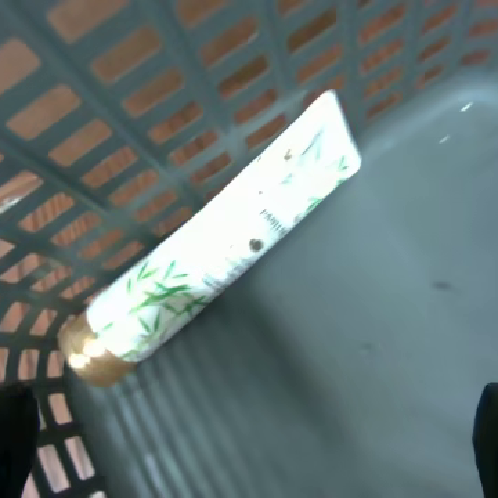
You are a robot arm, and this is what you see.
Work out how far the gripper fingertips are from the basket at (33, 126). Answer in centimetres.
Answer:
12.9
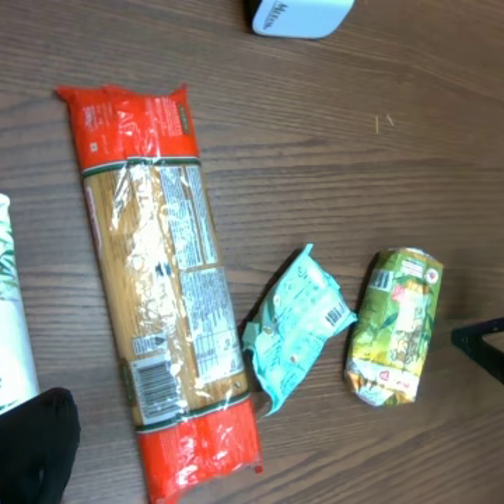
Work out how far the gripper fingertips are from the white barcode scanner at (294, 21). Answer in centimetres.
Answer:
39.3
